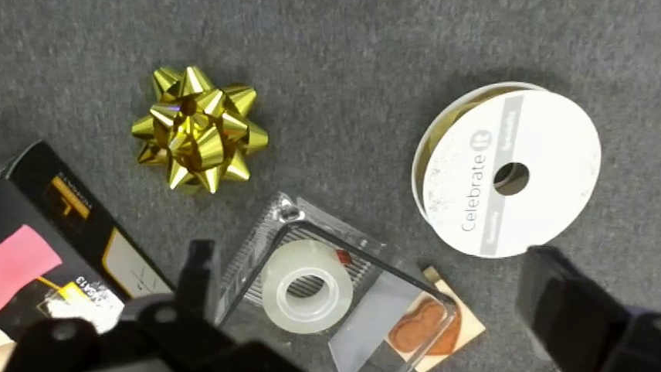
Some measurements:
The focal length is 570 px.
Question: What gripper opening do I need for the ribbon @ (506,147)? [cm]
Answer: 9.9

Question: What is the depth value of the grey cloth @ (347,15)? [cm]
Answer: 29.0

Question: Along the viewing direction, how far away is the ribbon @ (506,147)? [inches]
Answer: 12.0

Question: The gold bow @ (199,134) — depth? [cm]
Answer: 28.4

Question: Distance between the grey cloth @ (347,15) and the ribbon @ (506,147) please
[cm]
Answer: 11.0

